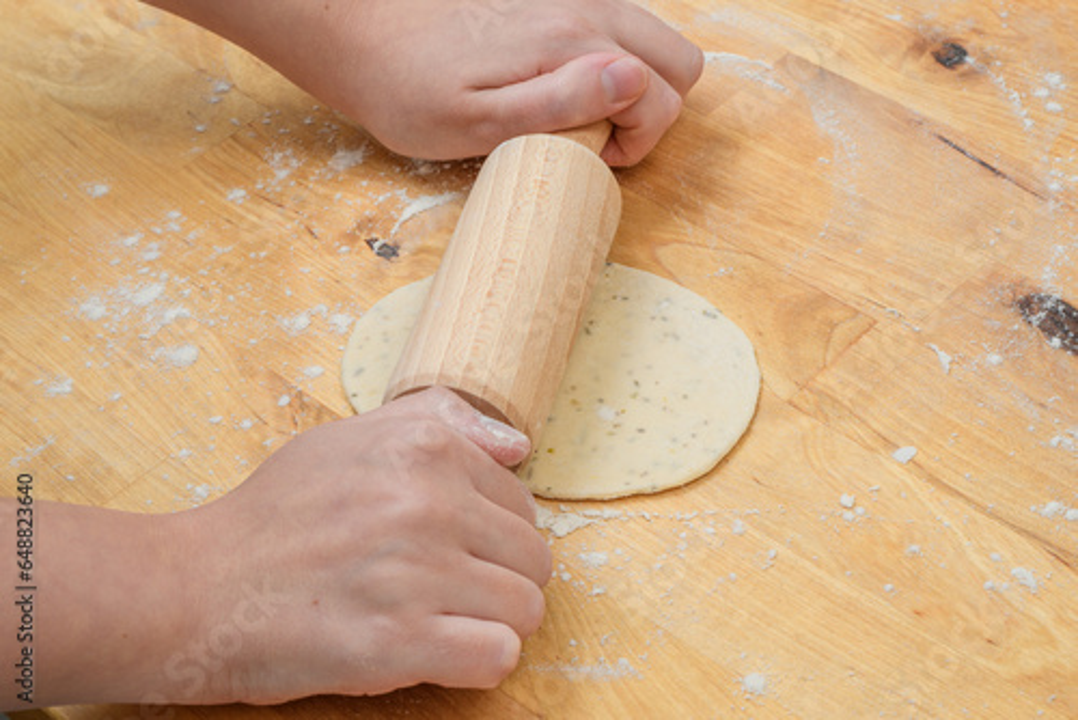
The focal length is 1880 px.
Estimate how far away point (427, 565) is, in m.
0.55
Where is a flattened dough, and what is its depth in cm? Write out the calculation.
Location: (611, 386)
Endpoints: (348, 356), (753, 404)
Apparent size = √((753 - 348)² + (404 - 356)²) = 408 px
Actual size ≈ 13.7 cm
Distance from the camera = focal length · actual size / apparent size = 1880 · 13.7 / 408 = 63.1 cm
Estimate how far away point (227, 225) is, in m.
0.69
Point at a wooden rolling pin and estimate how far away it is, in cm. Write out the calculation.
Location: (516, 277)
Endpoints: (468, 402), (589, 126)
Apparent size = √((589 - 468)² + (402 - 126)²) = 301 px
Actual size ≈ 9.8 cm
Distance from the camera = focal length · actual size / apparent size = 1880 · 9.8 / 301 = 61.2 cm
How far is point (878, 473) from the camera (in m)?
0.61
